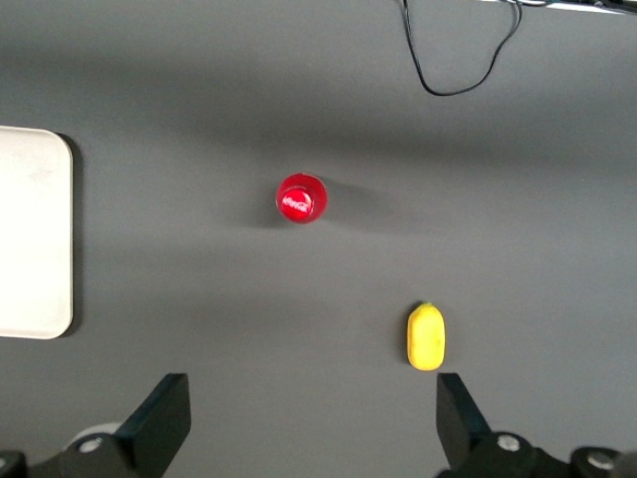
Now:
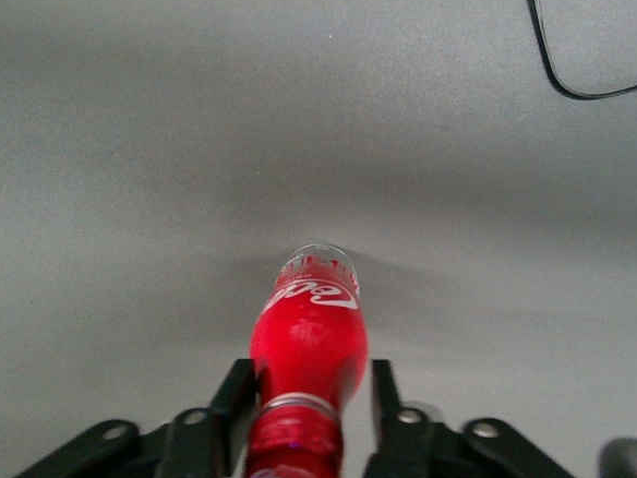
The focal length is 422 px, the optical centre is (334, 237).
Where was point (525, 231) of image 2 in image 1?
[415, 165]
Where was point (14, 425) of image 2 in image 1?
[134, 280]
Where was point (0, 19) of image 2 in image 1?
[142, 57]
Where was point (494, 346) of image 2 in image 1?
[402, 230]
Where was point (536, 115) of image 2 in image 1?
[417, 103]
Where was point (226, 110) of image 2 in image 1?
[257, 102]
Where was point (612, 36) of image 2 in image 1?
[453, 64]
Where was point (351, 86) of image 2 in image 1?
[321, 90]
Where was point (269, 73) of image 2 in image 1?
[279, 83]
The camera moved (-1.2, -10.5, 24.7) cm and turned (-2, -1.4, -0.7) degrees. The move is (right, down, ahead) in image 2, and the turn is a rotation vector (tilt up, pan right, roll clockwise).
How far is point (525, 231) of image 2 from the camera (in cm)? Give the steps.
Same point in image 1: (415, 165)
Lens distortion: small
Without the rotation = (415, 165) rotated by (2, 1.4, 0.7) degrees = (427, 150)
Parallax in x = 427 - 525 = -98 px
Pixels from centre = 427 - 334 = 93 px
Depth = (focal length · move right - pixels from centre · move ahead) / parallax = (422 · (-1.2) - 93 · 24.7) / (-98) = (-506.4 - 2297.1) / (-98) = -2803.5 / (-98) = 28.6 cm
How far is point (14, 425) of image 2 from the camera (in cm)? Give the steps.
Same point in image 1: (134, 280)
Lens distortion: small
Without the rotation = (134, 280) rotated by (2, 1.4, 0.7) degrees = (147, 262)
Parallax in y = 262 - 425 = -163 px
Pixels from centre = 262 - 237 = 25 px
Depth = (focal length · move down - pixels from centre · move ahead) / parallax = (422 · (-10.5) - 25 · 24.7) / (-163) = (-4431 - 617.5) / (-163) = -5048.5 / (-163) = 31.0 cm
